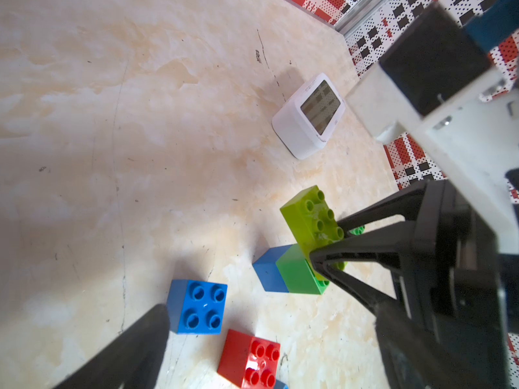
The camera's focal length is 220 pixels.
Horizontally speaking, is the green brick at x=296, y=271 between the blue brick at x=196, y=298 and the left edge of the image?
No.

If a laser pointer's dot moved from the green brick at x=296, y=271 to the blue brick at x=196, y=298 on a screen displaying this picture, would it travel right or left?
Left.

